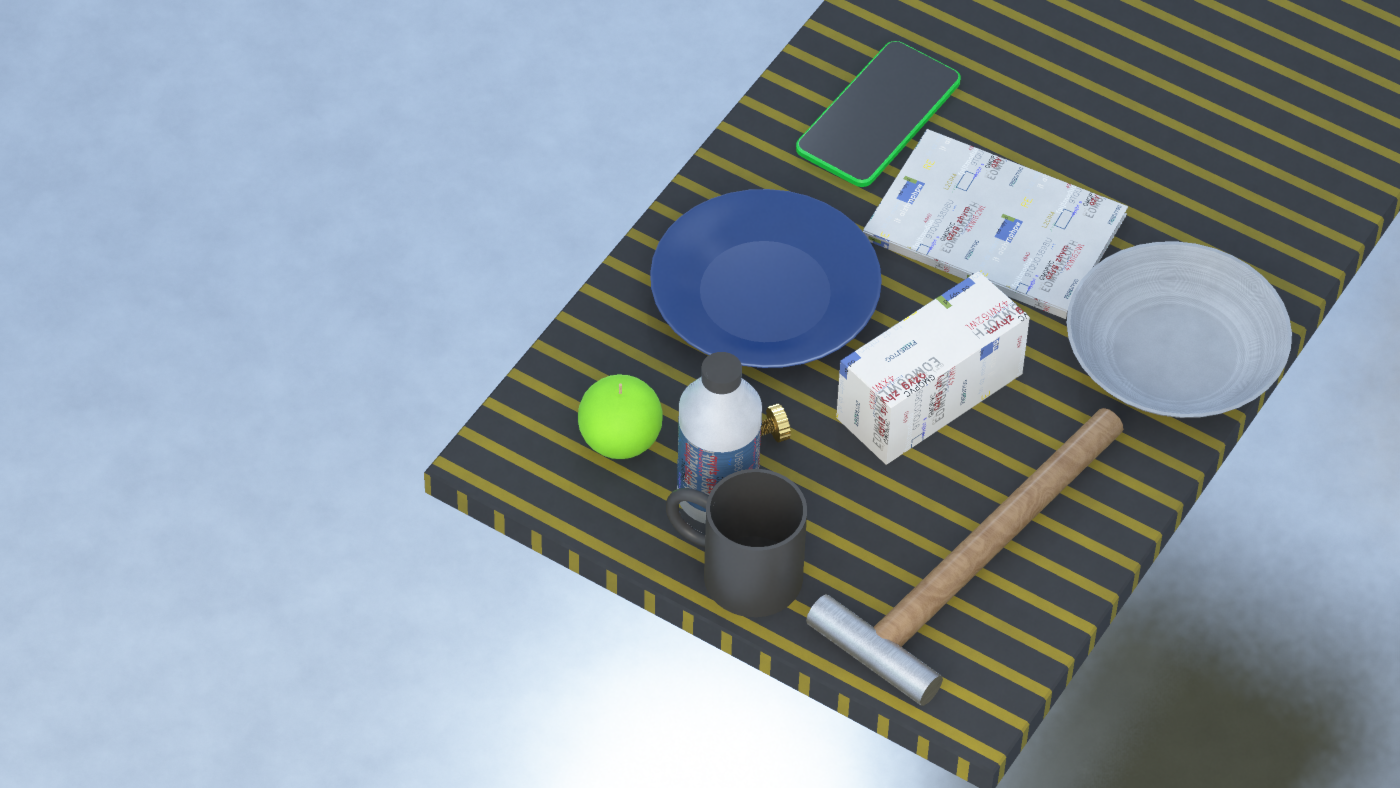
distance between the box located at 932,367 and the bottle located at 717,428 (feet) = 0.6
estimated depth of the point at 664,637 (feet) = 13.6
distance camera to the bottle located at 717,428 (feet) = 10.3
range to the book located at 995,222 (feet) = 11.2
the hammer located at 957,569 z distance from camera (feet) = 10.4
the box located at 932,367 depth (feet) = 10.6
